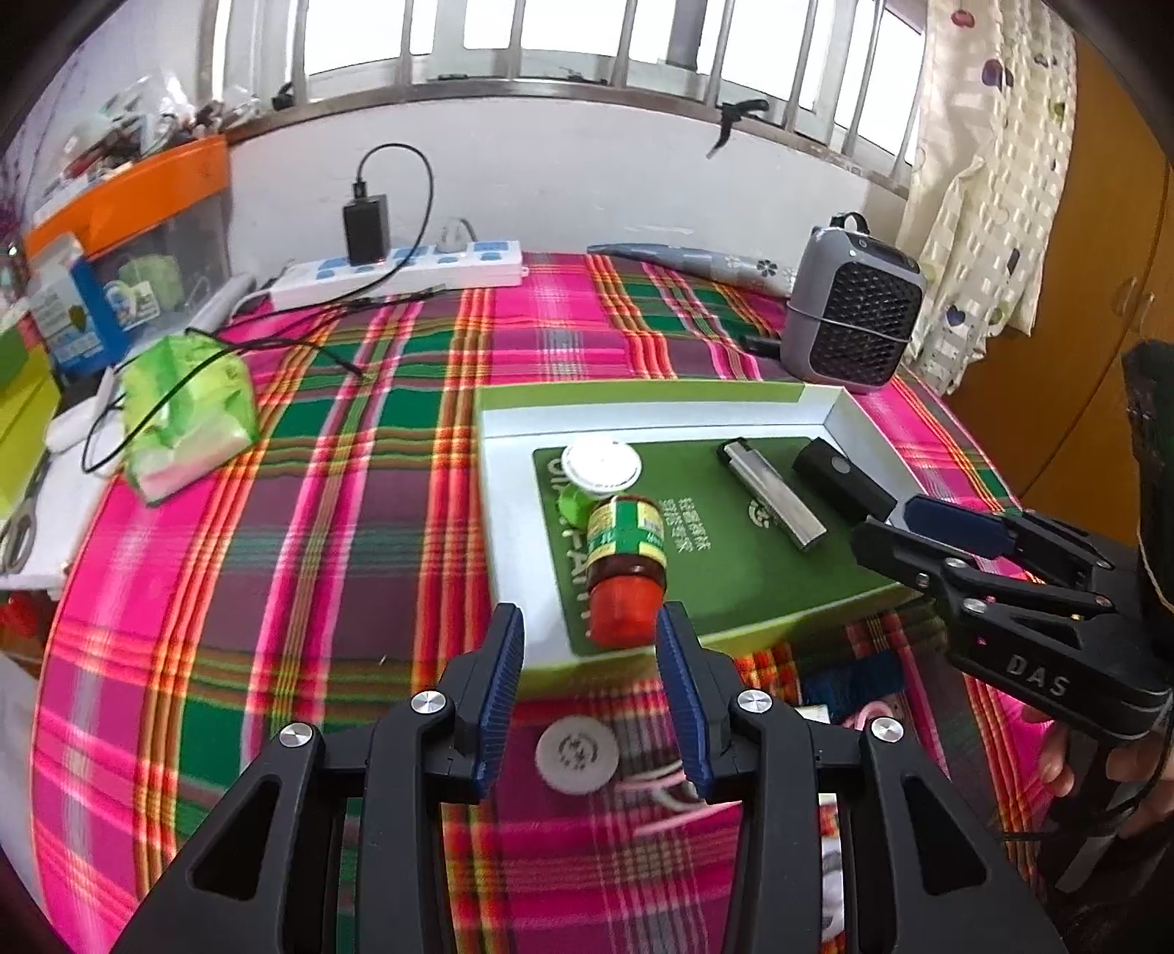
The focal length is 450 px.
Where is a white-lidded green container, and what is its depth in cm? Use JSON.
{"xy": [600, 467], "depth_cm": 19.1}
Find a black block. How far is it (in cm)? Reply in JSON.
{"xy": [844, 481], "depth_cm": 22.2}
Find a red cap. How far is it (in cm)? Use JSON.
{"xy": [626, 612], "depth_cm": 15.2}
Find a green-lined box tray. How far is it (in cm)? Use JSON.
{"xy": [514, 529], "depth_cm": 20.4}
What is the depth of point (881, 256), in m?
0.240
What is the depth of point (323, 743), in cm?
6.4
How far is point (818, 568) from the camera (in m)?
0.207
